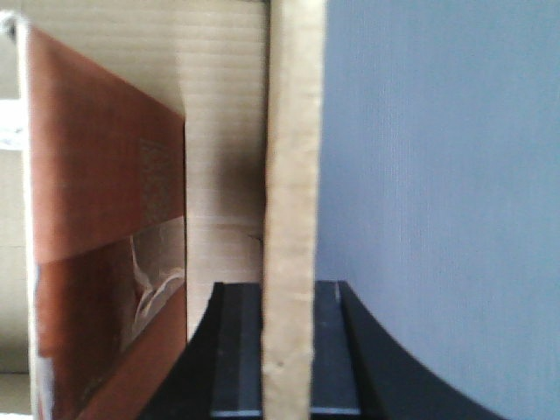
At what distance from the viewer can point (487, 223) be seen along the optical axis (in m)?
0.35

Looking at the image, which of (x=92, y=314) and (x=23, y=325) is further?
(x=23, y=325)

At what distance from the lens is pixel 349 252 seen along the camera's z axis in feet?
1.14

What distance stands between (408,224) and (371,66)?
13.2 cm

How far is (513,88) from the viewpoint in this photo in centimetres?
36.2

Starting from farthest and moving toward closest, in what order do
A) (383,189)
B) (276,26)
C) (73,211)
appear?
(383,189), (73,211), (276,26)

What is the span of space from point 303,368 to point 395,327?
0.31 m

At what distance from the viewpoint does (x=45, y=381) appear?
0.09 m

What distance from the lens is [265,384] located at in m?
0.07

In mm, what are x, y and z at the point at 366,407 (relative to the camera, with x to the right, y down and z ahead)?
(13, 33, 69)

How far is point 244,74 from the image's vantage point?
0.841 feet

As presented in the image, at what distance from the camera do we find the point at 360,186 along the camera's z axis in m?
0.35

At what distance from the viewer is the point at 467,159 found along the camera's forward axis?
0.36 m

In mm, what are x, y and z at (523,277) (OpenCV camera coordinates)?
(199, 67, 360)

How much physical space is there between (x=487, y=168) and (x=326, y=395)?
32.2cm

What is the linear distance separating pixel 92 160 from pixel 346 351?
0.245 ft

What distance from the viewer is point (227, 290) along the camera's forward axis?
0.10 meters

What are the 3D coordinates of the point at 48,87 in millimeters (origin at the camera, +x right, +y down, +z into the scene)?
(-47, -22, 88)

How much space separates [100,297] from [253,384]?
6.9 centimetres

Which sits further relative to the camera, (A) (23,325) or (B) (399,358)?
(A) (23,325)

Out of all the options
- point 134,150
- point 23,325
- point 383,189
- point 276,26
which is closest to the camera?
point 276,26

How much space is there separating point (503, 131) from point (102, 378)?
0.35m
